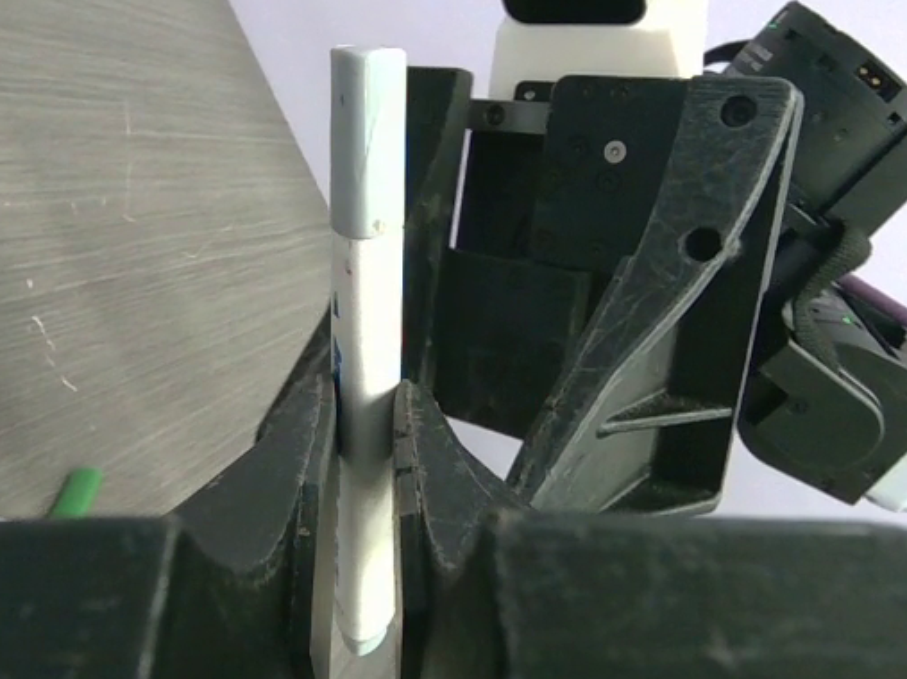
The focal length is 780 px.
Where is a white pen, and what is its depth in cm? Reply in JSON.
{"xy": [365, 183], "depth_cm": 12.5}
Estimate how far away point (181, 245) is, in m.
0.474
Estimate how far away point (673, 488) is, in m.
0.186
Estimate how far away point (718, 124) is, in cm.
17.0
